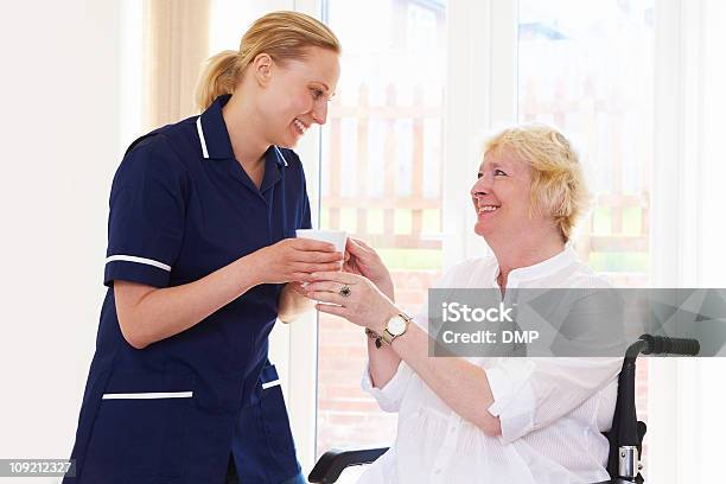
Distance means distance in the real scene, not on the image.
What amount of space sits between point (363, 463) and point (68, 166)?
1.56 metres

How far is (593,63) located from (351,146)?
2.68 feet

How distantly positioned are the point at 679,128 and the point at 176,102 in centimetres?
155

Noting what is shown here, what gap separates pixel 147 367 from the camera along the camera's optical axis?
1.58 metres

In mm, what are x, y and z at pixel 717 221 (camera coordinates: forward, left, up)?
(2447, -964, 57)

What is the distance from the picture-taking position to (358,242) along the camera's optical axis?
6.06ft

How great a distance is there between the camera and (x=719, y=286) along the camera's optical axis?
2.40 meters

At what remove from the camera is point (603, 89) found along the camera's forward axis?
2.76 meters

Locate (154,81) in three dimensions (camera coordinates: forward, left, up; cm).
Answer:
(286, 66, 51)

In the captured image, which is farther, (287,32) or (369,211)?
(369,211)

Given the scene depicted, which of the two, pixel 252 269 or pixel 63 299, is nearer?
pixel 252 269

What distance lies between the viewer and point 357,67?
2998mm

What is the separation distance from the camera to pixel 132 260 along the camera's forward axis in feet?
5.01

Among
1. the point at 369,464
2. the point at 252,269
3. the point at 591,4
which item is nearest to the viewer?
the point at 252,269

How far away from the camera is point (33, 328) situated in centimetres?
292

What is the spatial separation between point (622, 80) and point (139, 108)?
154 centimetres

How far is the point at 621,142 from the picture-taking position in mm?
2744

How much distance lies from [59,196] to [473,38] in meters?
1.43

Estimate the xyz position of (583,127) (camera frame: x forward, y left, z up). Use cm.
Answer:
(278, -68, 35)

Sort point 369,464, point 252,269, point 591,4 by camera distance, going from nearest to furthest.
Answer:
point 252,269 < point 369,464 < point 591,4

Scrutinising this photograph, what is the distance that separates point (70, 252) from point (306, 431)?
3.19 ft

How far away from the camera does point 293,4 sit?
3.05 meters

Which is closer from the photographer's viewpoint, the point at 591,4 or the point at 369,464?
the point at 369,464
